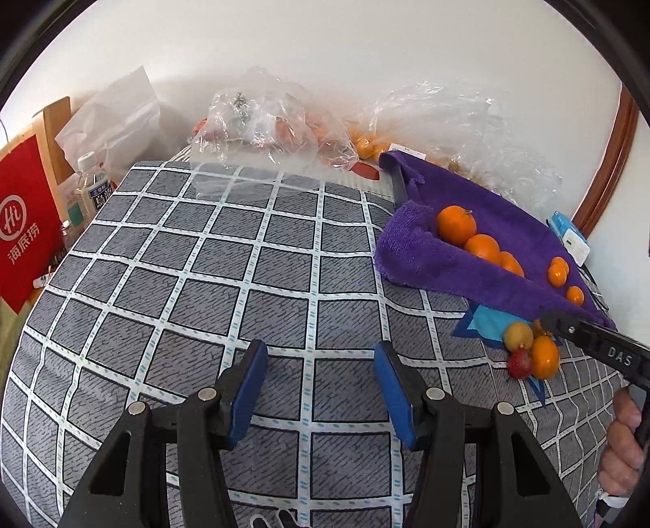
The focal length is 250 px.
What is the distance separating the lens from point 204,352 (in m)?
0.114

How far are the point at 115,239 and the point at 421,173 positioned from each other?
346 millimetres

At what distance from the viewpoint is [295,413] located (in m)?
0.105

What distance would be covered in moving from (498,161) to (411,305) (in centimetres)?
39.6

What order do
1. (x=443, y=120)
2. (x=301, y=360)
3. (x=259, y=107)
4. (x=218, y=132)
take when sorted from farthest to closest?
1. (x=443, y=120)
2. (x=259, y=107)
3. (x=218, y=132)
4. (x=301, y=360)

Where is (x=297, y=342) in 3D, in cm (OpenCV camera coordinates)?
(-1.3, 3.3, 13.0)

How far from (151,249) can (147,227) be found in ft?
0.090

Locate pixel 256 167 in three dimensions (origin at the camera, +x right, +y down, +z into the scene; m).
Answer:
(-0.064, -0.113, 0.224)

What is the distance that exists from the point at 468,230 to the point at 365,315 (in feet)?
0.459

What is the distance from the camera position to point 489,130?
325mm

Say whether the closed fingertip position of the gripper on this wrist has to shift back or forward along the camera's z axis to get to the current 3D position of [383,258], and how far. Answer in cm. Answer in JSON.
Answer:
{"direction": "forward", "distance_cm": 3.6}

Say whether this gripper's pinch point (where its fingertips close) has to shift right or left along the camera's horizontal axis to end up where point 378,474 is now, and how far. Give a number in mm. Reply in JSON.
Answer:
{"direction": "right", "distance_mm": 27}

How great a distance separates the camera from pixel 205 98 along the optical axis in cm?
34.4

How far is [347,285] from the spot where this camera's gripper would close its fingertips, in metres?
0.046

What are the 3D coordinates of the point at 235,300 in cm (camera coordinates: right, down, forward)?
(-4.9, 1.1, 13.8)

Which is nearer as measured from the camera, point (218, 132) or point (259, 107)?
point (218, 132)

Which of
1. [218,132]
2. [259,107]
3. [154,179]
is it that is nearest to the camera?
[154,179]

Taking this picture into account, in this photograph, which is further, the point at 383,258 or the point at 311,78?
the point at 311,78

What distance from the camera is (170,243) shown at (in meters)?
0.155

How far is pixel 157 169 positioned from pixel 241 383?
0.766 feet

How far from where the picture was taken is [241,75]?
0.316m

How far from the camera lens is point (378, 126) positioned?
0.327 meters

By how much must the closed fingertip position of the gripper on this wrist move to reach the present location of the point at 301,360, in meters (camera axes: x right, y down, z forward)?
(-0.010, 0.006, -0.007)

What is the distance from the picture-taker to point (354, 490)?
8.1 cm

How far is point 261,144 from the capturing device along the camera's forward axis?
23.4cm

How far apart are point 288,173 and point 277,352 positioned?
0.178 metres

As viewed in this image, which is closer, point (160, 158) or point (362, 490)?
point (362, 490)
